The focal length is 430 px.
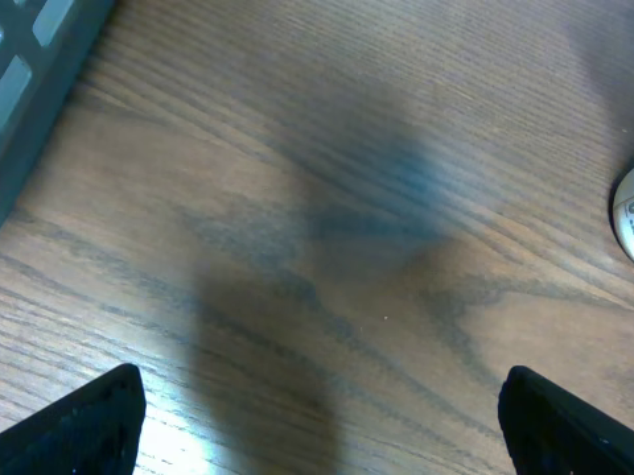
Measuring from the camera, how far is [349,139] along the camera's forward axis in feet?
0.690

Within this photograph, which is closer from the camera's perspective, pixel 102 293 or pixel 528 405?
pixel 528 405

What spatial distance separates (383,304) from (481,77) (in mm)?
134

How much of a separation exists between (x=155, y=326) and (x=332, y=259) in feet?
0.268

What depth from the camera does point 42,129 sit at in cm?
18.3

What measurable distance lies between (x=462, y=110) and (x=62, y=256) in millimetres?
203

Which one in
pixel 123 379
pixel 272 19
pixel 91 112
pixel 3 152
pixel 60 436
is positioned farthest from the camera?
pixel 272 19

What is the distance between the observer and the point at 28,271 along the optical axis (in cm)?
17.7

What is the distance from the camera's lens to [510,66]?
9.20 inches

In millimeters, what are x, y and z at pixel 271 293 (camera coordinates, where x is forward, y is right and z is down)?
(190, -20, 25)

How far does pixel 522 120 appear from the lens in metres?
0.228

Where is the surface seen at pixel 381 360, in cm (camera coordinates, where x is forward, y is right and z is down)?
(19.2, 2.9, 5.5)

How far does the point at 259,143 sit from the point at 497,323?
14.2 cm

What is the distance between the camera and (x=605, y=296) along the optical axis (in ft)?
0.707

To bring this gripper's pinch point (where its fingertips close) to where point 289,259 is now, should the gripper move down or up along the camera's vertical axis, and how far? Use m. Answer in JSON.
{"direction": "up", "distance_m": 0.024}

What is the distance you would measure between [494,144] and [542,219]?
46mm

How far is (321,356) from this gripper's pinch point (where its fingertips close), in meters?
0.095

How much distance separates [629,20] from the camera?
25.4cm

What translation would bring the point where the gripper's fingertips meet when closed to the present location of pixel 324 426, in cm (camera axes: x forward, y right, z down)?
(8.8, 0.4, 4.7)

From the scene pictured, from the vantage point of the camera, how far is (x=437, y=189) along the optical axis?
21.3 centimetres

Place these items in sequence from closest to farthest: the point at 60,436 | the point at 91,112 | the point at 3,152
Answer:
1. the point at 60,436
2. the point at 3,152
3. the point at 91,112

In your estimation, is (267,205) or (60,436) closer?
(60,436)

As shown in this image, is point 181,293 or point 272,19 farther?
point 272,19

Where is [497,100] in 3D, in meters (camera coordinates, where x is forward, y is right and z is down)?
(0.228, 0.096, -0.073)

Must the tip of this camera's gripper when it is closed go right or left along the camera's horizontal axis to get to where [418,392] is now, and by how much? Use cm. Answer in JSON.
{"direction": "right", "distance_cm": 4.6}

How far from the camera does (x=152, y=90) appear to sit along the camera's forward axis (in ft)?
0.656

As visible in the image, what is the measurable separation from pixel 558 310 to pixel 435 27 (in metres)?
0.161
